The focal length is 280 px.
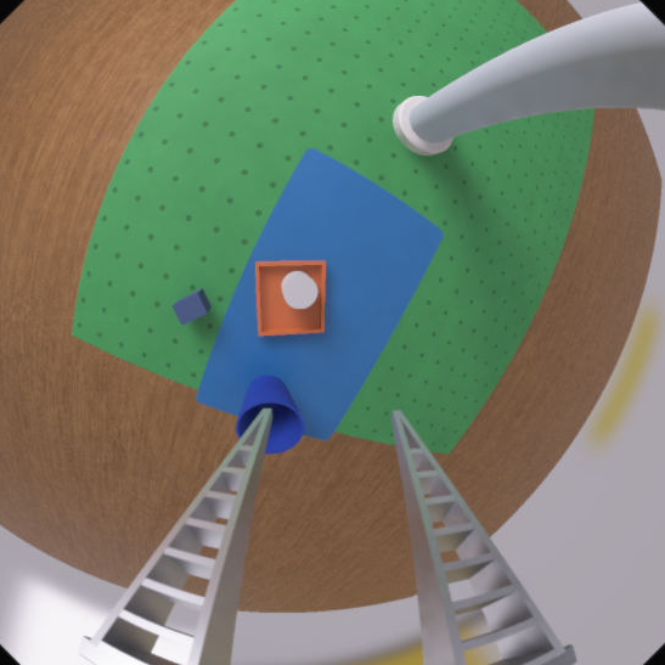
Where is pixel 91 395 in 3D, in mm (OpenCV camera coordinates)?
(-1318, 344, 1125)

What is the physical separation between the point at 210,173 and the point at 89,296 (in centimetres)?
23.4

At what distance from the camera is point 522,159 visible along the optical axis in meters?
0.362

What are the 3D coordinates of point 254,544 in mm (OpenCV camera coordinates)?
(-643, 1749, 1819)

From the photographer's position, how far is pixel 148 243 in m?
0.288

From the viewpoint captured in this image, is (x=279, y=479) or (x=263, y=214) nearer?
(x=263, y=214)

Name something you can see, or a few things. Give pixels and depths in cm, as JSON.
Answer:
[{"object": "cup", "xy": [282, 416], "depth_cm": 38.2}, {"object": "cylinder", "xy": [299, 289], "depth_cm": 31.7}, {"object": "block", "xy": [191, 306], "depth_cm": 30.2}, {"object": "tray", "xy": [275, 305], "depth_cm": 35.3}]

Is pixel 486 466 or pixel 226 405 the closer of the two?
pixel 226 405

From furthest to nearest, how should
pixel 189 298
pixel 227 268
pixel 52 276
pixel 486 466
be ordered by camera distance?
pixel 486 466, pixel 52 276, pixel 227 268, pixel 189 298

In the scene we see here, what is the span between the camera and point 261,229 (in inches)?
12.60

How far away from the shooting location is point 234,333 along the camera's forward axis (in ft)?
1.164

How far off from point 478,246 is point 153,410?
1.551m

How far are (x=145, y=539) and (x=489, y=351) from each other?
2794mm

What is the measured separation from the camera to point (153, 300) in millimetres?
313

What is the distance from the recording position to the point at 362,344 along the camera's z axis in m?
0.405

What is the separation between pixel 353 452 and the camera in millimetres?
1650

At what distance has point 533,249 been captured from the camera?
42.9 centimetres

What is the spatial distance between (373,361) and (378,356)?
0.010m
